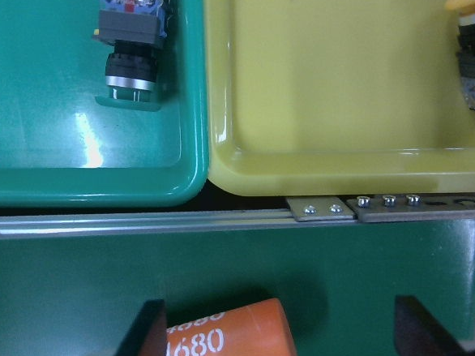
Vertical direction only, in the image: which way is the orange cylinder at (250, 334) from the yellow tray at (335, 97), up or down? Down.
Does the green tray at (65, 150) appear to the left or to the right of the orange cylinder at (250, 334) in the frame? Left.
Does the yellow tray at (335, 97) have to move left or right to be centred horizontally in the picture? Left.
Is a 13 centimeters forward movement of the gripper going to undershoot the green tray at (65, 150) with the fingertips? No.
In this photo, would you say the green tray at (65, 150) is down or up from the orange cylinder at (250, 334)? Up.
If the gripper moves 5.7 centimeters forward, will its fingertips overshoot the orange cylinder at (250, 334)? Yes.
